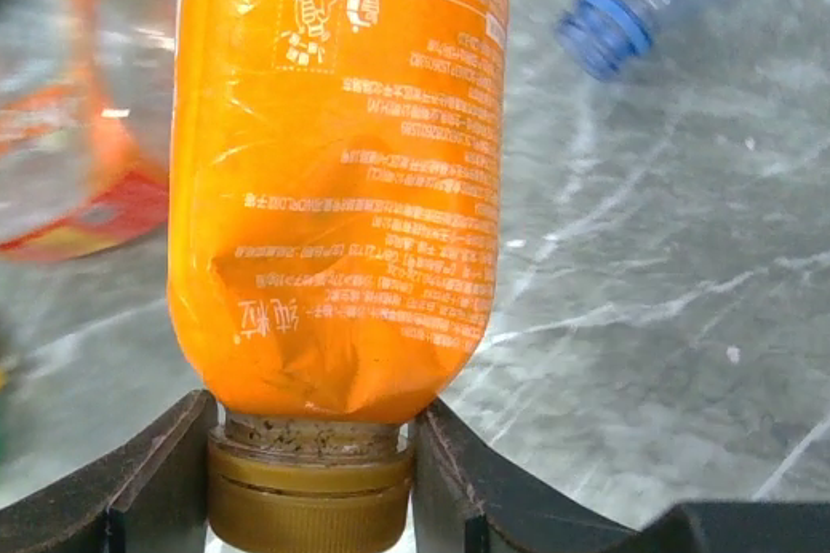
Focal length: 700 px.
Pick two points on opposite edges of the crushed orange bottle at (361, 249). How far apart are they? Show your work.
Real size ≈ 5.7 cm
Edge pixels: (169, 241), (495, 256)
Size in pixels = √((495 - 169)² + (256 - 241)²) = 326 px
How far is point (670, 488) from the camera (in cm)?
23.5
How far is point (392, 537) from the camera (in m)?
0.13
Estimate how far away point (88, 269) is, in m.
0.34
